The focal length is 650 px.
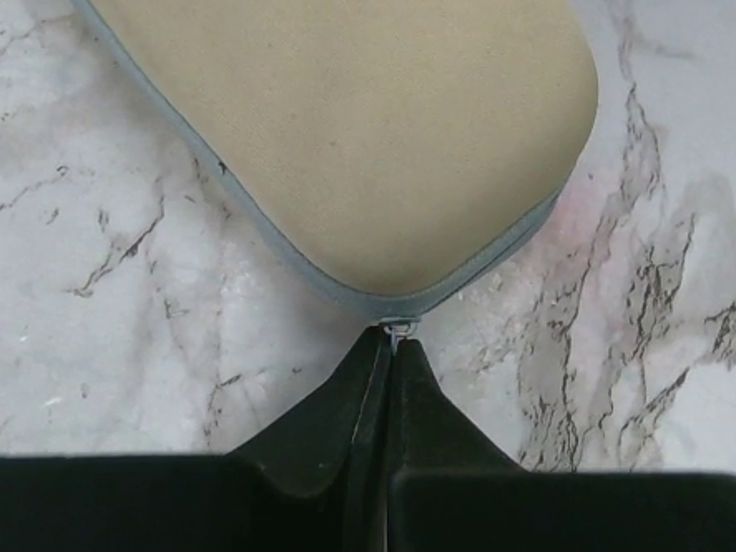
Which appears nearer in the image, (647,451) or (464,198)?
(464,198)

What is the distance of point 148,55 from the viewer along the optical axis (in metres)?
0.120

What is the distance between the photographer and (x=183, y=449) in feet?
0.488

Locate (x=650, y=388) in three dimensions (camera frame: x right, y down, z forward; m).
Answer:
(0.074, 0.029, 0.165)

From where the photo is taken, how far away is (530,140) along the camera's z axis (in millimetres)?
118

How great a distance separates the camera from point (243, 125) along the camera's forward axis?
11.8cm

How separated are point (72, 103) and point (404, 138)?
92mm

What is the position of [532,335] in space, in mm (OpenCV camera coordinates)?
(42, 15, 164)

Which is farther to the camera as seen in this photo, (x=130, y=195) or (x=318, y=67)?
(x=130, y=195)

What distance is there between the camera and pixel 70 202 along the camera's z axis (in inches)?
6.19

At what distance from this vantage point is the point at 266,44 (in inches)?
4.61

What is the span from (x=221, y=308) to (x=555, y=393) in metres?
0.085

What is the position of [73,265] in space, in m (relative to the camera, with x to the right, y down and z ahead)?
(-0.067, -0.003, 0.154)

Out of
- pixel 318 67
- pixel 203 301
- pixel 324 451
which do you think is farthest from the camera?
pixel 203 301

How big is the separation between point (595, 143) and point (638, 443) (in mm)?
82

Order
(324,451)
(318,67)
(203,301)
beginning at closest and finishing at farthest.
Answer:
(324,451) → (318,67) → (203,301)

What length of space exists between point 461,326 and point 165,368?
0.071 metres

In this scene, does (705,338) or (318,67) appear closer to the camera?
(318,67)

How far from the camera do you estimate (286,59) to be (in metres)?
0.117

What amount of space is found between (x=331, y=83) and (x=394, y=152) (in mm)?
16

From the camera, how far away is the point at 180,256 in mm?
158

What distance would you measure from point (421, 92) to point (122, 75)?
3.44 inches

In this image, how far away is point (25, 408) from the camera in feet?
0.482
